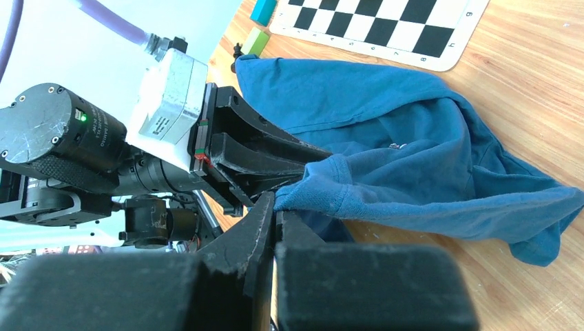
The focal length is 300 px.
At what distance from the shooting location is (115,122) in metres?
0.21

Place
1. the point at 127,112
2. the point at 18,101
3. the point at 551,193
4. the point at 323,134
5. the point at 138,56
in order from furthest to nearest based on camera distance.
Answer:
1. the point at 127,112
2. the point at 138,56
3. the point at 323,134
4. the point at 551,193
5. the point at 18,101

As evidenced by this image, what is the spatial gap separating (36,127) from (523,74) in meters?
0.42

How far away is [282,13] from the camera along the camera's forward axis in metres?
0.53

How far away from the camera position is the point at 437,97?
314mm

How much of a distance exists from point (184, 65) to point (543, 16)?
0.35 meters

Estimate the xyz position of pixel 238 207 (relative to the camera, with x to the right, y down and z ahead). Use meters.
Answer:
(-0.046, 0.039, 0.269)

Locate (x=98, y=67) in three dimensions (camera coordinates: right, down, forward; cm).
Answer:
(-38.7, -19.4, 59.3)

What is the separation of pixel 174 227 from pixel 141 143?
1.276 ft

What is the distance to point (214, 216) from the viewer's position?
0.57 m

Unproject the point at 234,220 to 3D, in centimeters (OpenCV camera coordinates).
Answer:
(-9.8, 10.2, 53.2)

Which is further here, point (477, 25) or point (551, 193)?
point (477, 25)

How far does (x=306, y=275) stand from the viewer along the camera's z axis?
0.107ft

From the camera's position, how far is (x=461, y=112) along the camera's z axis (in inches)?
11.92

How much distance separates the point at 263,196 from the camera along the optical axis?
0.446 feet

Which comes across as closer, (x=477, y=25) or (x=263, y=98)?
(x=477, y=25)

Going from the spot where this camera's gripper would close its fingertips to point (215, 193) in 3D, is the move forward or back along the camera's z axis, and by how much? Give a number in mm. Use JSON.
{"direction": "forward", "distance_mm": 85}

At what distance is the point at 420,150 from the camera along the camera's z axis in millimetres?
292

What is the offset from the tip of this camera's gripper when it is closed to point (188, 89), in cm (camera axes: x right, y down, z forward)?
(-4.9, -5.9, 1.2)

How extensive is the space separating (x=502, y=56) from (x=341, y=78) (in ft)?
0.60

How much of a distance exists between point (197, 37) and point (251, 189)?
0.54 metres

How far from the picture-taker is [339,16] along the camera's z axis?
1.478 feet

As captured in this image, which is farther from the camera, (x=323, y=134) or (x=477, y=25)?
(x=323, y=134)

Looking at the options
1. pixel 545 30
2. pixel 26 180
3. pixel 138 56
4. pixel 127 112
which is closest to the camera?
pixel 26 180

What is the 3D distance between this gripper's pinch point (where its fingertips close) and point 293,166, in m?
0.10

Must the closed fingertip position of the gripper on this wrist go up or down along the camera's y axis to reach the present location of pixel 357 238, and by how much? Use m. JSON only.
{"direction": "down", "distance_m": 0.078}

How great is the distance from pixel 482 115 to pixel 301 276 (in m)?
0.36
